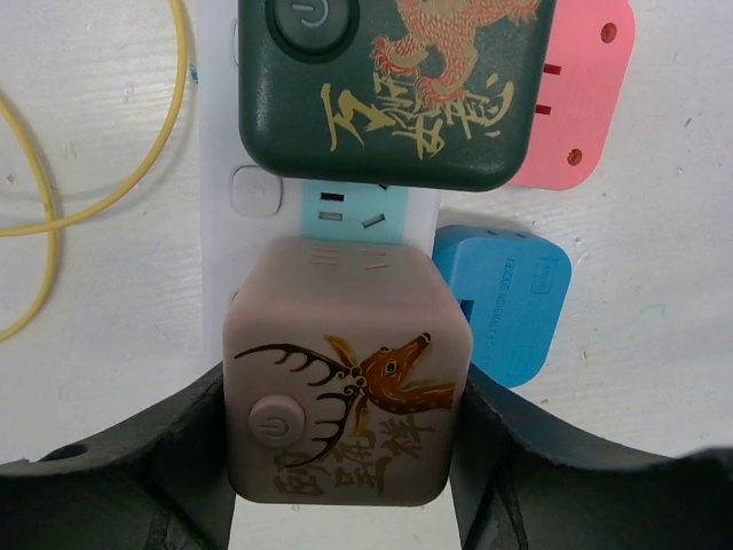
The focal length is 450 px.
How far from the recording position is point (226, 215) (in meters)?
0.136

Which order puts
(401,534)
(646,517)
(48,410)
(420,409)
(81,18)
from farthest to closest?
1. (401,534)
2. (48,410)
3. (81,18)
4. (420,409)
5. (646,517)

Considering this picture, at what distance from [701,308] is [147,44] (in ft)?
0.833

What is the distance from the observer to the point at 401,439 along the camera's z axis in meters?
0.101

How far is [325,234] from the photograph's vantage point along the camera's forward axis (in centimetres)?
14.0

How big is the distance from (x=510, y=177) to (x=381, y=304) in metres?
0.037

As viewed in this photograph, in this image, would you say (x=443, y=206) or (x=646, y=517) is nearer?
(x=646, y=517)

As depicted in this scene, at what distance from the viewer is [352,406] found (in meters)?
0.098

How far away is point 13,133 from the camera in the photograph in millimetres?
156

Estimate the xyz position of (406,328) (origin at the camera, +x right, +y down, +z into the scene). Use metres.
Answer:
(0.007, 0.010, 0.094)

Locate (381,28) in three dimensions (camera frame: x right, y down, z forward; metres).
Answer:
(0.001, -0.042, 0.074)

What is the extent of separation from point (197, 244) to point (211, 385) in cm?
9.0

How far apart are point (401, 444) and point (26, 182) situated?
0.536 ft

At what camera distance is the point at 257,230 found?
0.451ft

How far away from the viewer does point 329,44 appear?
2.93 inches

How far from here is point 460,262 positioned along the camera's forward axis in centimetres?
16.5

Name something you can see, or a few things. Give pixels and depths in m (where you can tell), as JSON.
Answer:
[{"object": "pink plug", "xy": [578, 93], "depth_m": 0.150}, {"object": "teal outlet", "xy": [349, 211], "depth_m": 0.139}, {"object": "yellow cord", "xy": [46, 206]}, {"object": "socket", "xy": [219, 264], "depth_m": 0.141}, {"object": "blue plug", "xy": [504, 298], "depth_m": 0.173}, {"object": "dark green cube", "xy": [389, 93], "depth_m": 0.078}]

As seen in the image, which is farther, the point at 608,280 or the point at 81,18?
the point at 608,280
